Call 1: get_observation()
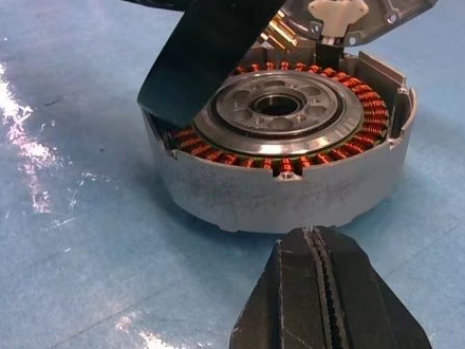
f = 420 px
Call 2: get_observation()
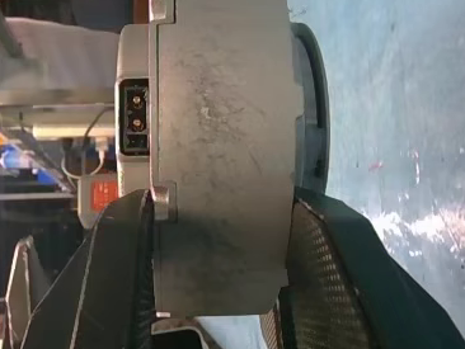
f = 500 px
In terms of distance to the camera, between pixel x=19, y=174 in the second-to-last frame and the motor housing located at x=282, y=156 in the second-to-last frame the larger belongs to pixel x=19, y=174 in the second-to-last frame.
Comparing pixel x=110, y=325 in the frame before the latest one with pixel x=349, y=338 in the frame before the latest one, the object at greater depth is pixel x=110, y=325 in the frame before the latest one.
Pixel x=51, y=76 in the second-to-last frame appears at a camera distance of 0.230 m.
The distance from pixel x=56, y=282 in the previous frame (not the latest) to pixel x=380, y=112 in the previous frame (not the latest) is 0.115 m.
